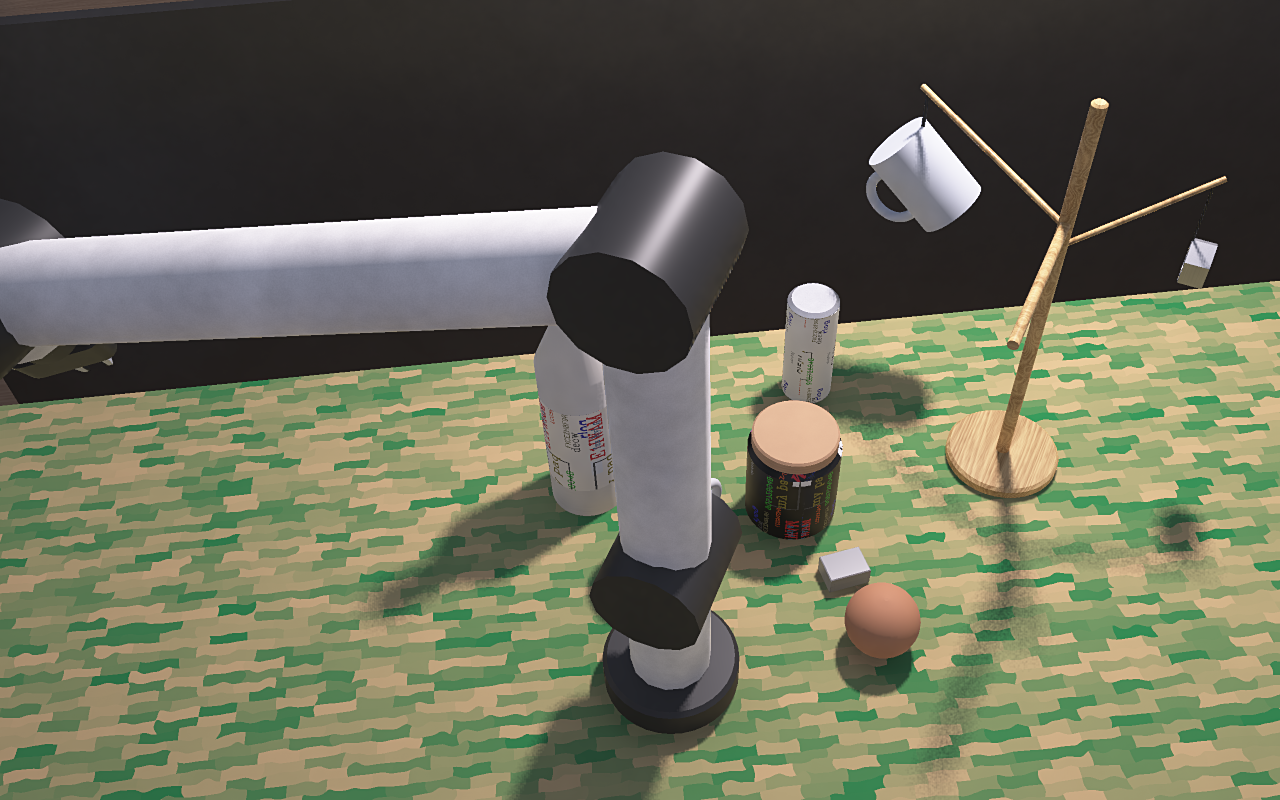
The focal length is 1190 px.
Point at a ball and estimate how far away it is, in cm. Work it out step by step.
Location: (882, 620)
Endpoints: (855, 593), (909, 647)
Size in pixels = sqrt((909 - 855)^2 + (647 - 593)^2) = 76 px
Real size ≈ 6.5 cm
Depth = focal length * real size / size in pixels = 1190 * 6.5 / 76 = 101.8 cm
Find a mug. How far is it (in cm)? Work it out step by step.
Location: (921, 177)
Endpoints: (883, 143), (948, 223)
Size in pixels = sqrt((948 - 883)^2 + (223 - 143)^2) = 103 px
Real size ≈ 9.9 cm
Depth = focal length * real size / size in pixels = 1190 * 9.9 / 103 = 114.4 cm
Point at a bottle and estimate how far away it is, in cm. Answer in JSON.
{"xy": [574, 425], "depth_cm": 109.9}
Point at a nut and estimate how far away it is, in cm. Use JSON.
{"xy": [1197, 263], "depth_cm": 101.9}
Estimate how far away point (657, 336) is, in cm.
68.9
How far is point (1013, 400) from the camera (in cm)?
116.0
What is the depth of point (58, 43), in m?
1.40
